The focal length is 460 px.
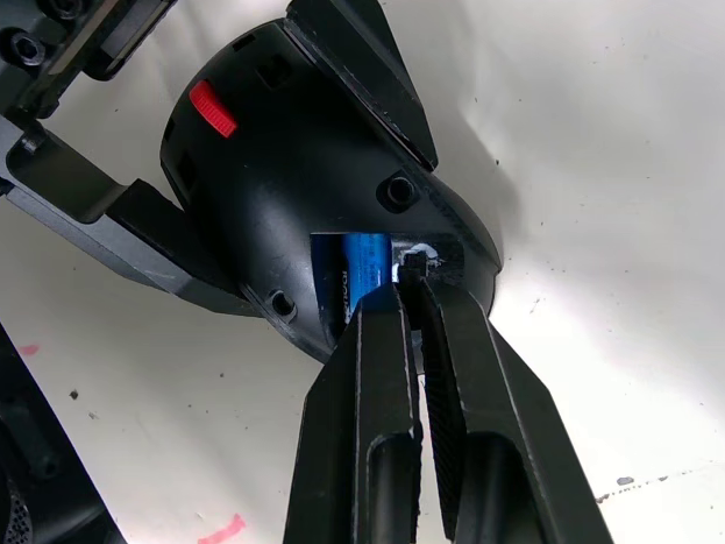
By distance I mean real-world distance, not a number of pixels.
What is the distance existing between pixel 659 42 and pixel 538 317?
7.8cm

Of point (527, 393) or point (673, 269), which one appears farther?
point (673, 269)

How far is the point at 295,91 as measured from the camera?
0.367 ft

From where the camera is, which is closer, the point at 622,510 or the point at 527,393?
the point at 527,393

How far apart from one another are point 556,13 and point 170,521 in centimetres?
21.2

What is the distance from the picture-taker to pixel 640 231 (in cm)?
12.0

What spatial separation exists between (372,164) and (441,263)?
1.17 inches

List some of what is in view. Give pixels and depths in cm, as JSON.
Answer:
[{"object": "blue battery", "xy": [362, 277], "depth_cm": 11.6}]

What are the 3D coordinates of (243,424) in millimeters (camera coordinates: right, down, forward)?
(-41, 52, 155)

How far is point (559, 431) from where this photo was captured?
0.201 feet

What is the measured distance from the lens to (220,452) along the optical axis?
0.161m

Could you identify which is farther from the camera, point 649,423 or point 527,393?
point 649,423

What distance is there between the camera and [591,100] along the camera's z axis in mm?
119

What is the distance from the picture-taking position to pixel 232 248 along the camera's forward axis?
11.9 cm

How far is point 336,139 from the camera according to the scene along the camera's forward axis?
0.108m

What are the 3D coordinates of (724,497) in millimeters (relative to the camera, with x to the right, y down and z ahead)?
(100, 62, 124)

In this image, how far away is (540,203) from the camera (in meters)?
0.125

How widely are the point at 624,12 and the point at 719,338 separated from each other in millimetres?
89
